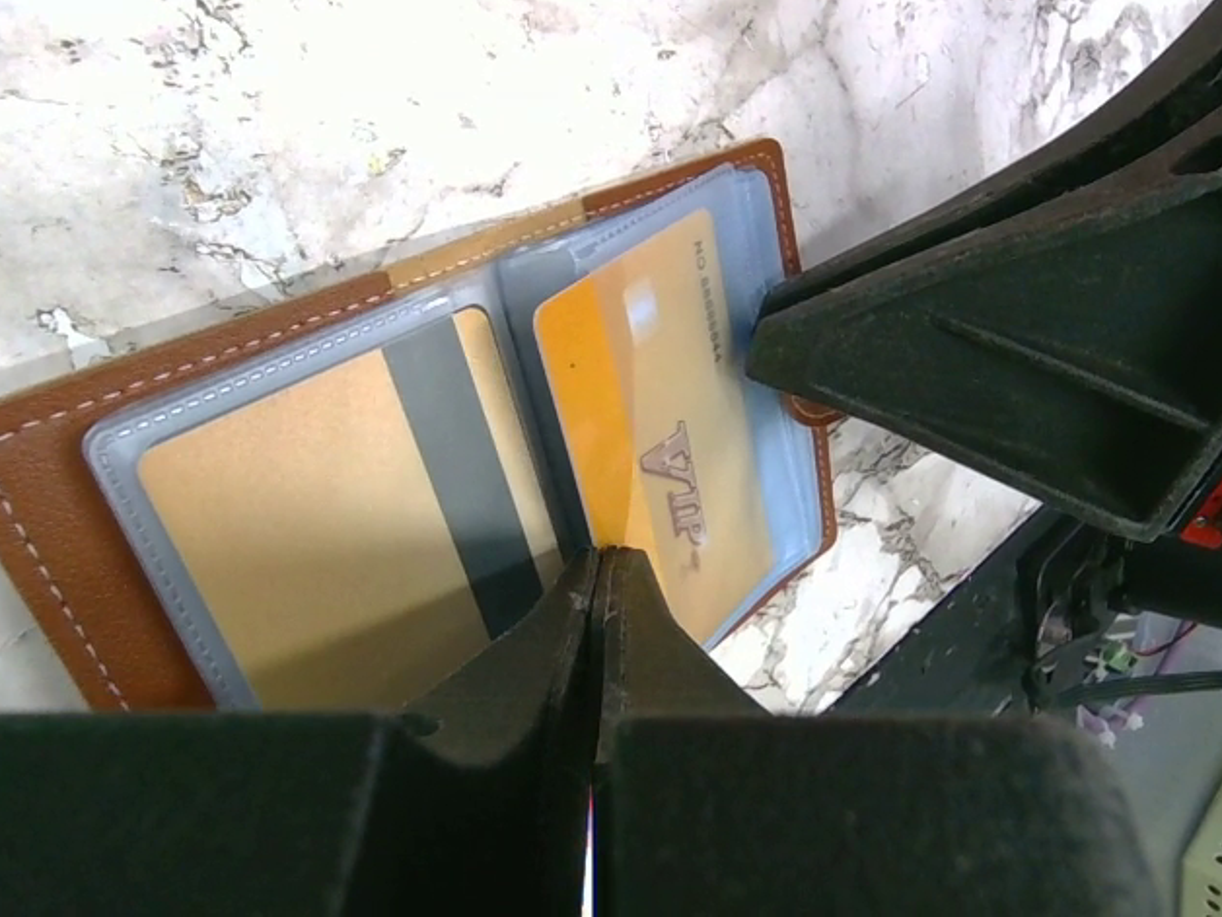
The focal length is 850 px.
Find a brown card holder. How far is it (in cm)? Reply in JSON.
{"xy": [14, 460], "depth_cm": 9.6}
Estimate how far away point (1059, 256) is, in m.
0.14
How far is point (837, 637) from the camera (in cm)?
23.9
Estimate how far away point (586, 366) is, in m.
0.14
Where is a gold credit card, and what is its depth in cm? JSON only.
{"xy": [347, 499], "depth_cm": 12.1}
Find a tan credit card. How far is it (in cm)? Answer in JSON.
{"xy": [633, 328], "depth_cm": 15.1}
